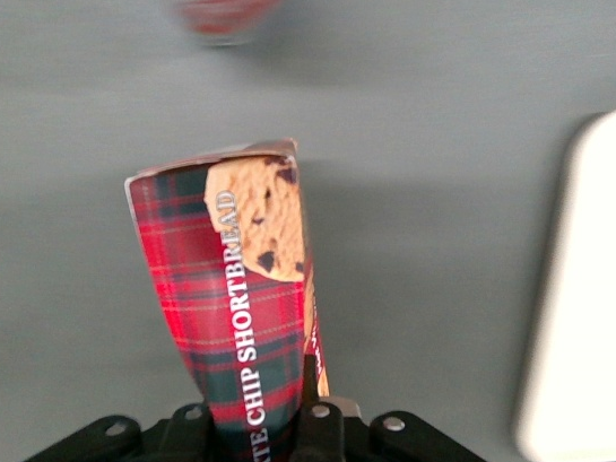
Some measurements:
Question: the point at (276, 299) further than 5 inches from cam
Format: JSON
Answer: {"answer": false}

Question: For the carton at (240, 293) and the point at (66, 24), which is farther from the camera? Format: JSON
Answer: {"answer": "point at (66, 24)"}

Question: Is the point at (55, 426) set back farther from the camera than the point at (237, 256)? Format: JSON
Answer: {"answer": true}

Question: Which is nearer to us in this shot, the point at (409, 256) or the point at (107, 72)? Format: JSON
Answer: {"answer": "point at (107, 72)"}

